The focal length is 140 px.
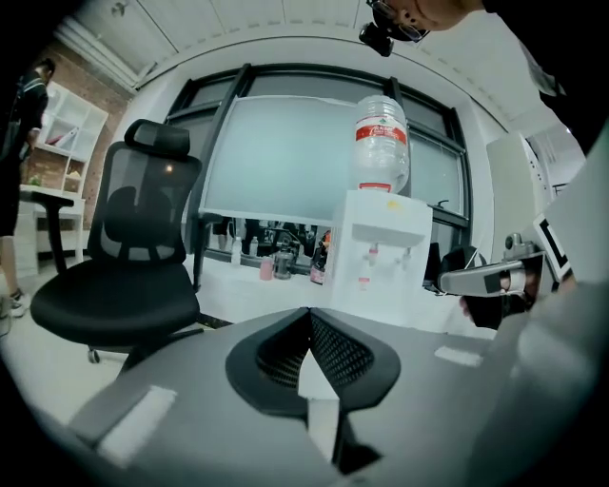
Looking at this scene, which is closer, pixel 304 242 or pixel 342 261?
pixel 342 261

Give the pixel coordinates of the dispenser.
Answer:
(381, 252)

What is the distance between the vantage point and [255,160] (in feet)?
3.48

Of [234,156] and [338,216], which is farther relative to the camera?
[234,156]

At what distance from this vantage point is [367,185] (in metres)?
0.45

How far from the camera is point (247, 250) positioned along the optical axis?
1145 mm

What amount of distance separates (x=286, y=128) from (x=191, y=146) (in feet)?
3.23

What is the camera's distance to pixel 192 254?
1031mm

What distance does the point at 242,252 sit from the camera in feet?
3.71

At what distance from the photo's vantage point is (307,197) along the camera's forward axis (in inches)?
42.14

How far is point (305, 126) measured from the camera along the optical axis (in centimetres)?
103.2

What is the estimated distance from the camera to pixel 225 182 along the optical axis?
3.531ft

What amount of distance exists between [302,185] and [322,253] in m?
0.55

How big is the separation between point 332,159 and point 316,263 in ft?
2.71

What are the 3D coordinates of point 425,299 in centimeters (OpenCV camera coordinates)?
(81.7, 39.3, 77.4)

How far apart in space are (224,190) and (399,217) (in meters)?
1.25

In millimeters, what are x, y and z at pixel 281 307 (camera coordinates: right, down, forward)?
(-137, 368, 753)
